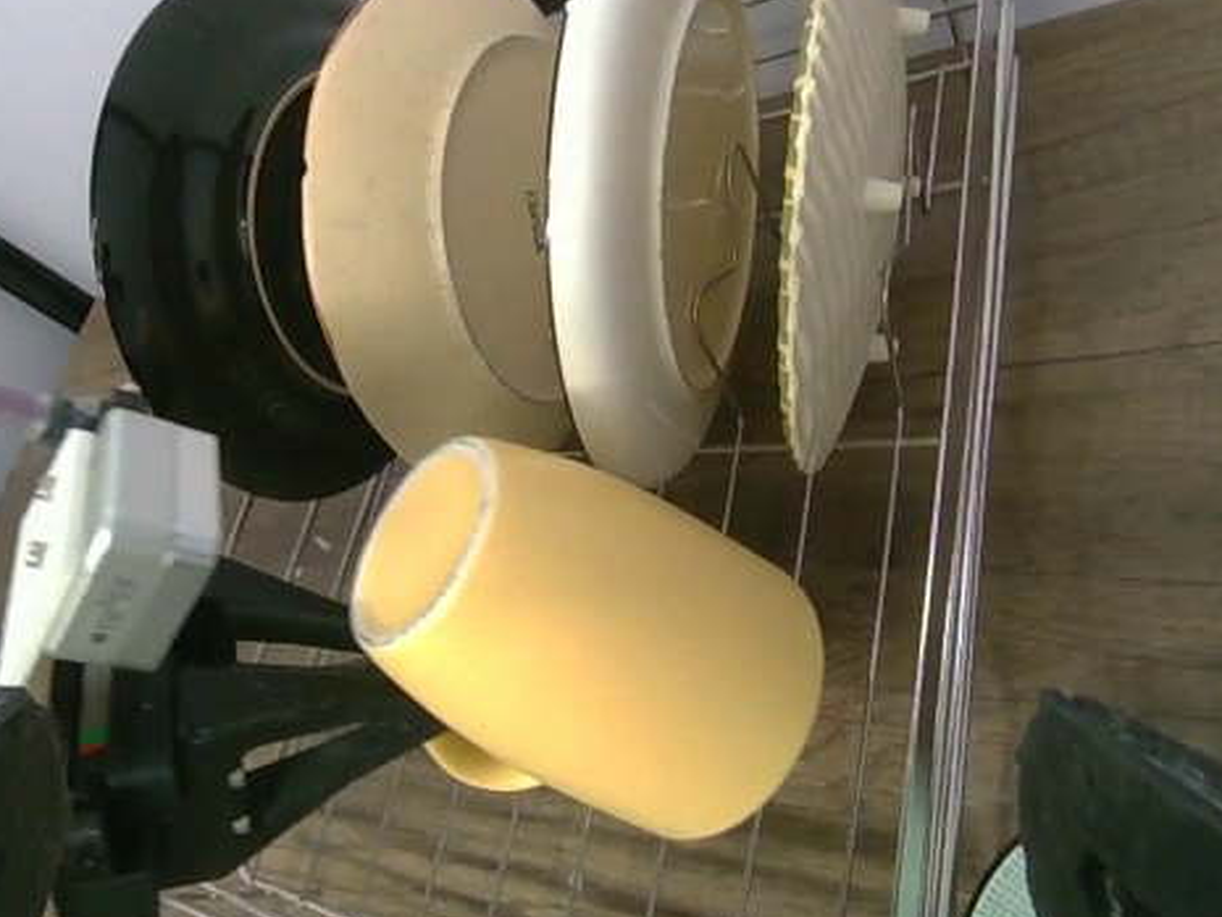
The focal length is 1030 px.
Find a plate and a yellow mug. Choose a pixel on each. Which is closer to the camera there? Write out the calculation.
Plate: pixel (206, 103), depth ≈ 36.1 cm
Yellow mug: pixel (603, 650), depth ≈ 22.8 cm
Comparison: 22.8 < 36.1
Answer: yellow mug
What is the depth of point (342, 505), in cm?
53.8
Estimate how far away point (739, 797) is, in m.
0.247
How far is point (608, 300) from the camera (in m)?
0.271
